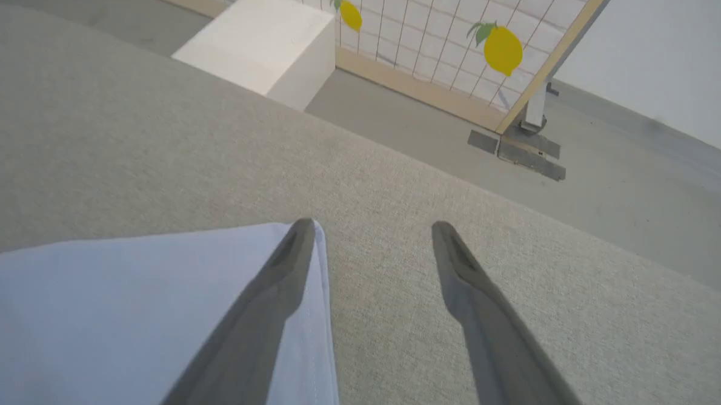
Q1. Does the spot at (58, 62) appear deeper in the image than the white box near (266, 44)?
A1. no

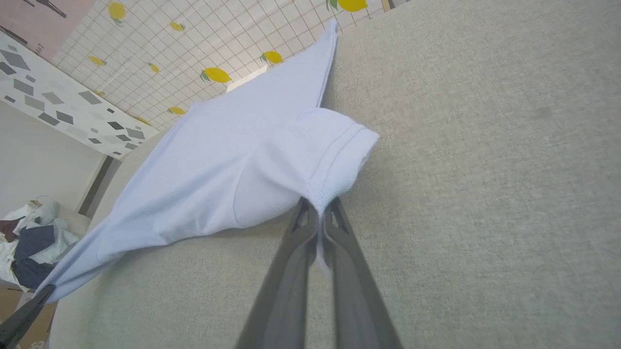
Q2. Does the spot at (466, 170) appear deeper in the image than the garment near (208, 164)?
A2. no

